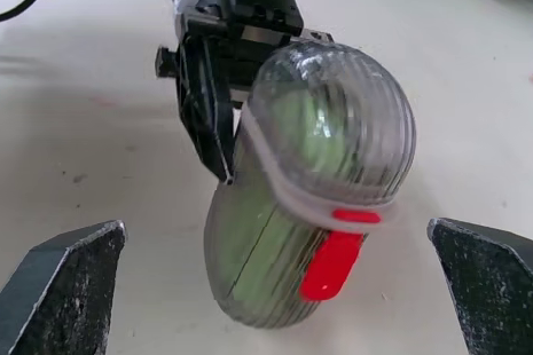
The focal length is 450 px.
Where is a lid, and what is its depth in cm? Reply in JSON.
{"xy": [328, 117], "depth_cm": 13.0}
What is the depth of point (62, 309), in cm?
7.0
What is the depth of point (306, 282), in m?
0.158
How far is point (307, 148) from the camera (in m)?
0.131
